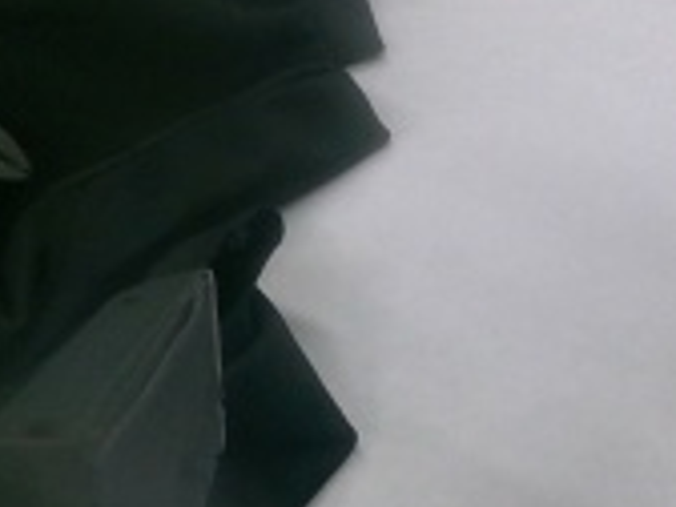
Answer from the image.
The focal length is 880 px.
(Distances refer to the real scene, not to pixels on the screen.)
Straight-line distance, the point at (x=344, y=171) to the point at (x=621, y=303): 68mm.
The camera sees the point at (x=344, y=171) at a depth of 195mm.
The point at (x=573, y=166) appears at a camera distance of 185mm.
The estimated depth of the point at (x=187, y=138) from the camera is 190mm.
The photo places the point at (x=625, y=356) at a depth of 155mm.
